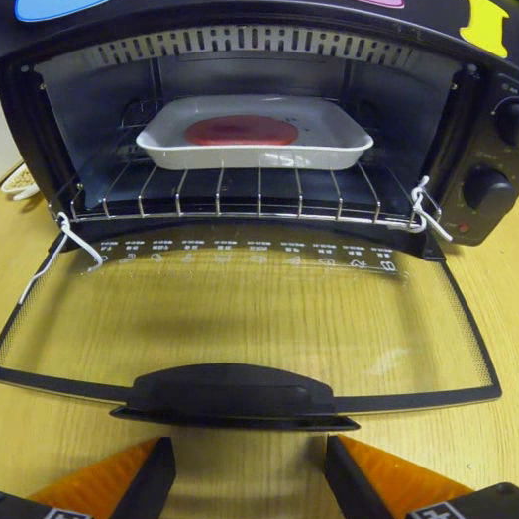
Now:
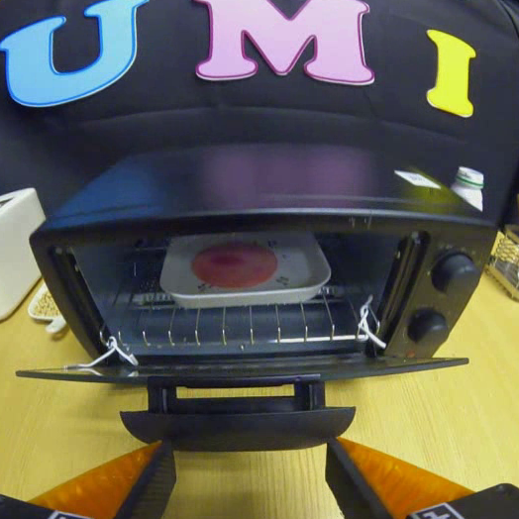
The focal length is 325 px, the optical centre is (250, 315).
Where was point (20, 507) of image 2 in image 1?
on the gripper
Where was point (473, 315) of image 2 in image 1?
out of view
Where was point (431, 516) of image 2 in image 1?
on the gripper
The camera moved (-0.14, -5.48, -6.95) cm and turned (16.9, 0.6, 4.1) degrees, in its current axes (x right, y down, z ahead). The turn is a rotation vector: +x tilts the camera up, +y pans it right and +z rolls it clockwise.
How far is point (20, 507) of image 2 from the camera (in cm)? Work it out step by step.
Same point in image 1: it moves with the camera, so can't triangulate
Depth by eye ≈ 6.1 cm
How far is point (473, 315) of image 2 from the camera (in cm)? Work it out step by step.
Same point in image 1: out of view, so can't triangulate
Depth by eye ≈ 35.2 cm
